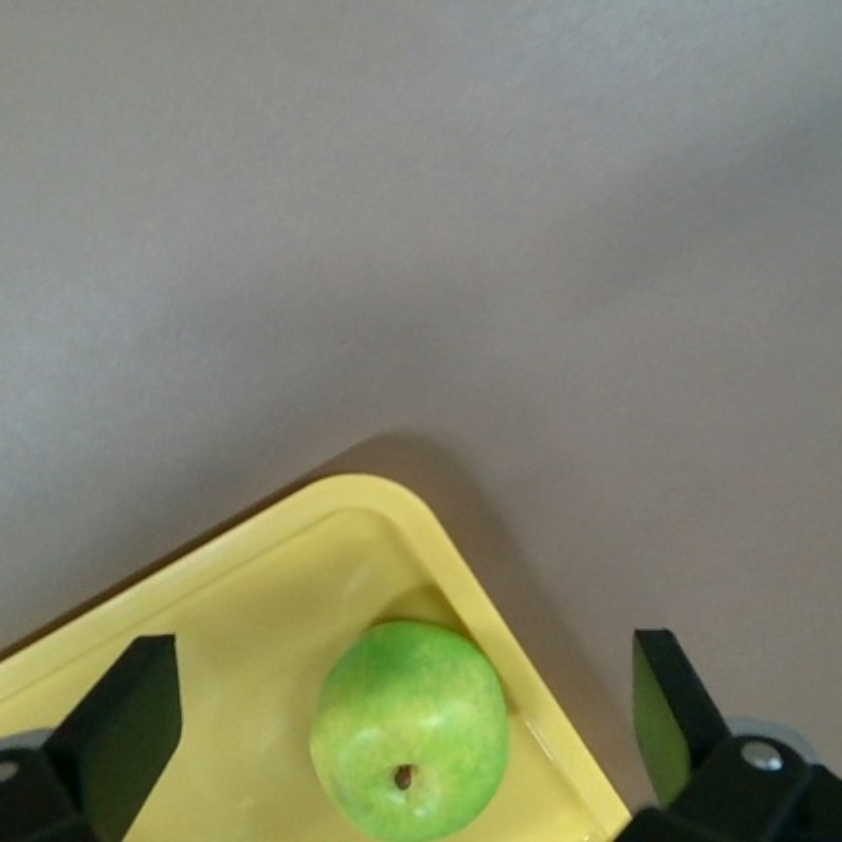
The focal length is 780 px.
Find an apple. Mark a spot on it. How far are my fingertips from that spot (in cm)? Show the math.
Where the fingertips would meet: at (406, 647), depth ≈ 16.4 cm
Apple: at (412, 729), depth ≈ 29.1 cm
Forward = object depth - fingertip depth = 29.1 - 16.4 = 12.7 cm
Right of the fingertips ≈ -0.6 cm
Down from the fingertips ≈ 7.8 cm
Total distance = sqrt(forward^2 + right^2 + down^2) = sqrt(12.7^2 + (-0.6)^2 + 7.8^2) = 14.9 cm
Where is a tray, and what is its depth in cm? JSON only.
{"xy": [214, 583], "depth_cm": 34.5}
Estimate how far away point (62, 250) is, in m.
0.31
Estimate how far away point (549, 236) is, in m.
0.32
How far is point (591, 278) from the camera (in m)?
0.32
